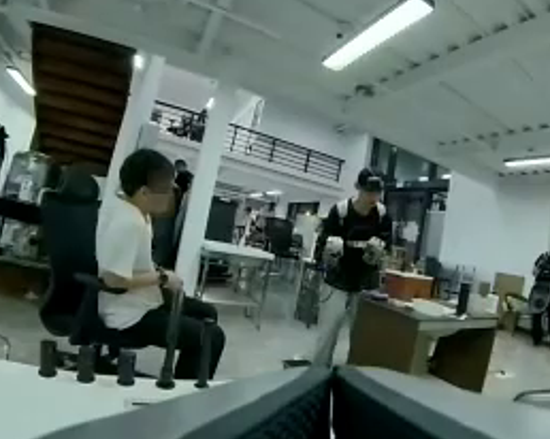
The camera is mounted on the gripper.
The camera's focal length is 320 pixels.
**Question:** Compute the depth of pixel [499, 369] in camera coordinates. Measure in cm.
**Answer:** about 277.1 cm

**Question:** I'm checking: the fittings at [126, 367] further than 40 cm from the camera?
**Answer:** yes

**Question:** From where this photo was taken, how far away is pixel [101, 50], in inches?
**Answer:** about 137.1 in

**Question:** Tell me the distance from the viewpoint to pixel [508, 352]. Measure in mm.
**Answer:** about 3337 mm

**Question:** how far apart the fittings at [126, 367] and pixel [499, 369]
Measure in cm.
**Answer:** about 361.6 cm

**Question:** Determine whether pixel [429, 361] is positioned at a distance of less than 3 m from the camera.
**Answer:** yes

